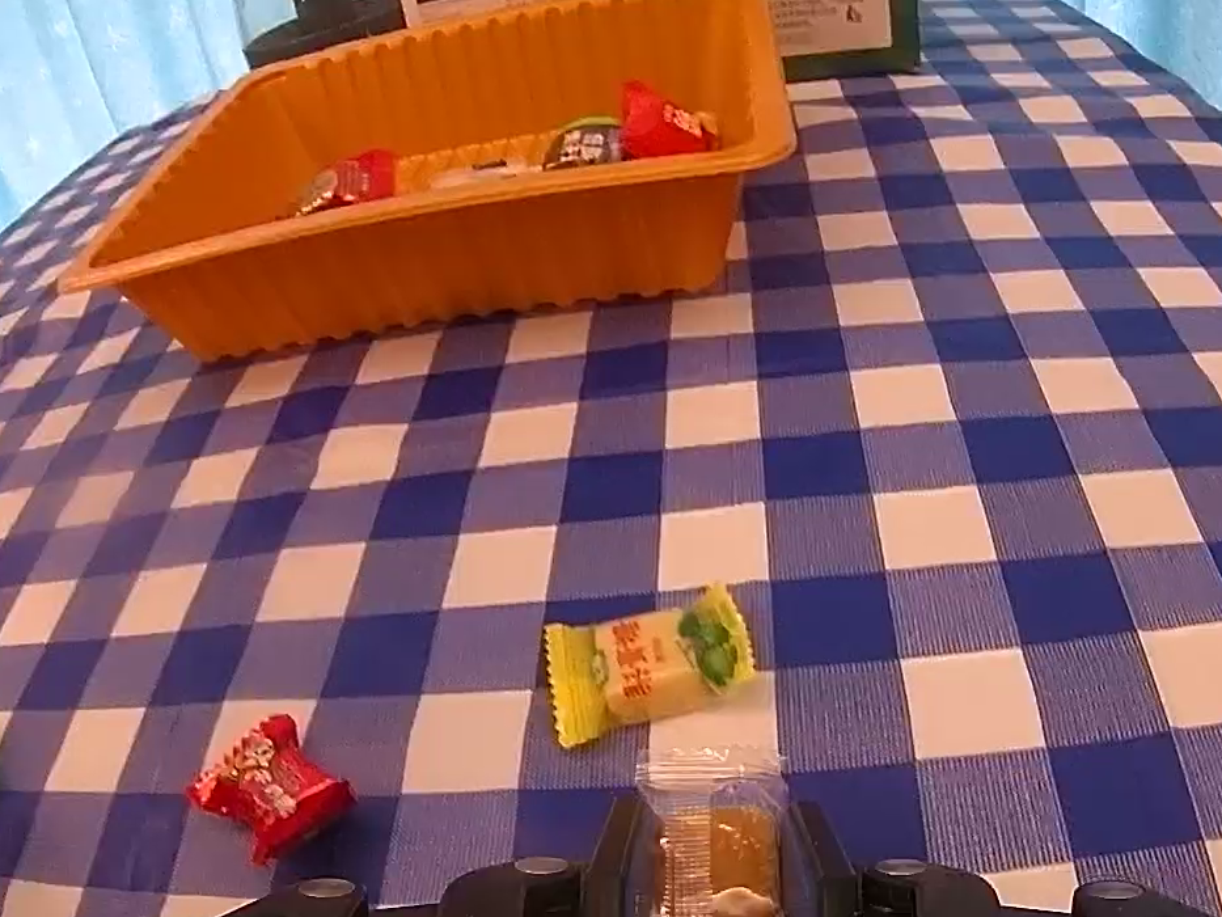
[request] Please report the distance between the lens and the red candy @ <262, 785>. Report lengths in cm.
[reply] approx. 19.2 centimeters
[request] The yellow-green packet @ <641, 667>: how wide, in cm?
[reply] approx. 2.4 centimeters
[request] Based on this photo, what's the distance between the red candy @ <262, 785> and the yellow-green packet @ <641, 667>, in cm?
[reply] approx. 8.7 centimeters
